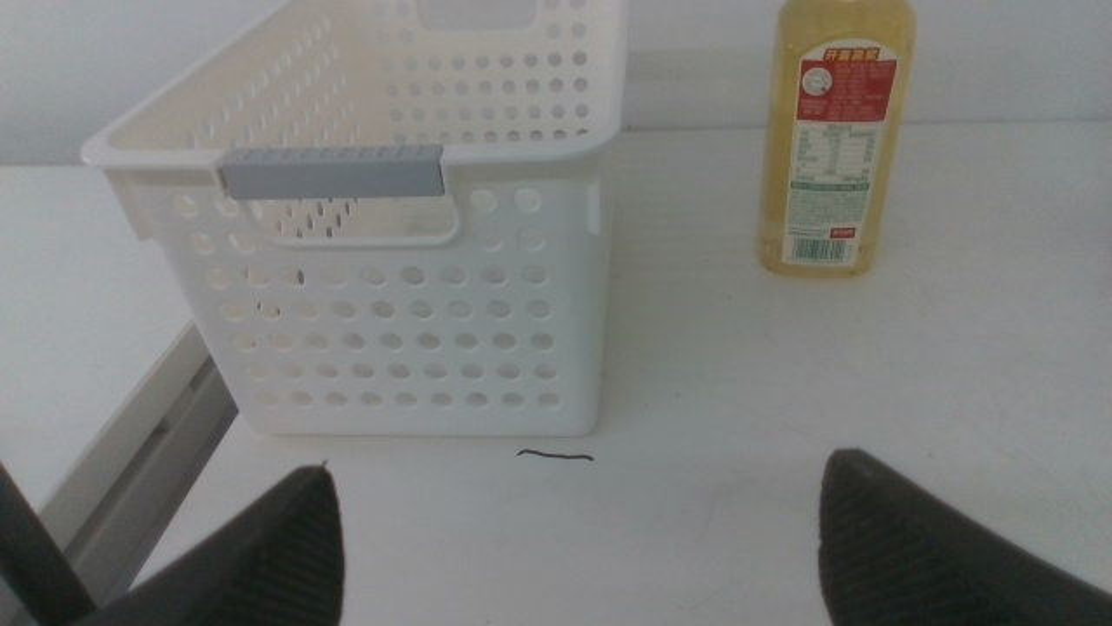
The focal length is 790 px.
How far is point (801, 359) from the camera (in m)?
0.372
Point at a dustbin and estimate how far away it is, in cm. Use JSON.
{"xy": [376, 277], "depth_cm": 28.6}
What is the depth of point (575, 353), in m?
0.307
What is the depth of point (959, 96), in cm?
57.5
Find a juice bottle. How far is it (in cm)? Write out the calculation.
Position in the image: (840, 141)
Opposite edges: (768, 129), (894, 142)
Size in the image = √((894 - 768)² + (142 - 129)²) = 127 px
Actual size ≈ 5.7 cm
Depth = focal length · actual size / size in the image = 790 · 5.7 / 127 = 35.5 cm
